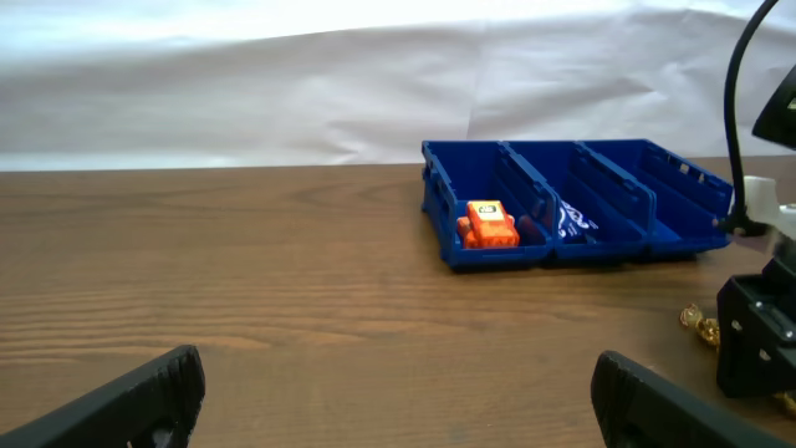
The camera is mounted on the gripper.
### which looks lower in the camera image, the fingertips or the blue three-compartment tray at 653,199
The fingertips are lower in the camera image.

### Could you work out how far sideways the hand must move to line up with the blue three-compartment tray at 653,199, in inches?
It's 9.2 in right.

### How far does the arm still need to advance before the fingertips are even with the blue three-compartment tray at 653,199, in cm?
Something like 29.7 cm.

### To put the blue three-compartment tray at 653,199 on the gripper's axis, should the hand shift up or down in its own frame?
Shift down.

